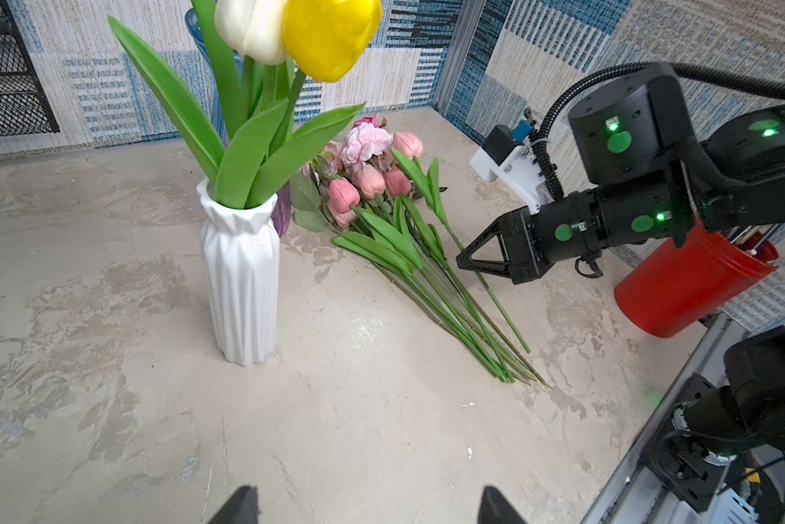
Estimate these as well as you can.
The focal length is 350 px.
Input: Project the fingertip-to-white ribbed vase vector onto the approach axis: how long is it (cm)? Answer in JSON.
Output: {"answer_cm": 18.9}
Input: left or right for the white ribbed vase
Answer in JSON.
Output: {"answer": "left"}
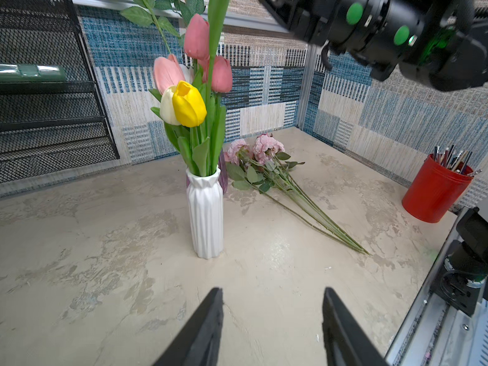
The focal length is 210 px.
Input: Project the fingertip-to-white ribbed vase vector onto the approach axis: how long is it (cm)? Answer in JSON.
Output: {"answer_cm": 22.5}
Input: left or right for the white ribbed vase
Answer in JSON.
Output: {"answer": "left"}
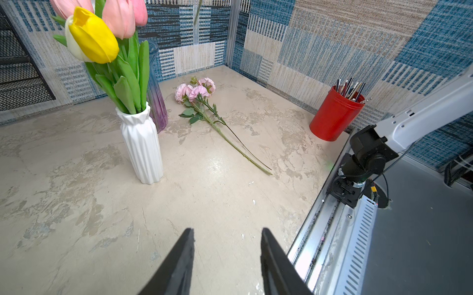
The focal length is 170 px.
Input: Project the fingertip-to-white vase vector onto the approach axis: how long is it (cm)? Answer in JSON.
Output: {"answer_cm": 21.0}
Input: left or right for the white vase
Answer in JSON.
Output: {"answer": "left"}
